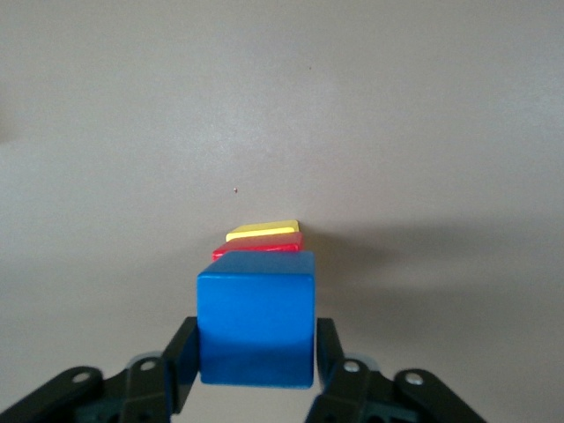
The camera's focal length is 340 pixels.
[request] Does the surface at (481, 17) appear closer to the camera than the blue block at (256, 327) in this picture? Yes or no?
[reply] No
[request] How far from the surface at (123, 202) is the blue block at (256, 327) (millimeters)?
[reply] ~209 millimeters
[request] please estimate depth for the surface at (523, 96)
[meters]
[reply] ~0.260 meters
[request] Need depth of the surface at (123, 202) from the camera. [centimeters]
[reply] ~29.6 centimeters
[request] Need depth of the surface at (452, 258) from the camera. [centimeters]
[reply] ~27.6 centimeters
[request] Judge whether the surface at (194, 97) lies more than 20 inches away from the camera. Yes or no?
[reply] No
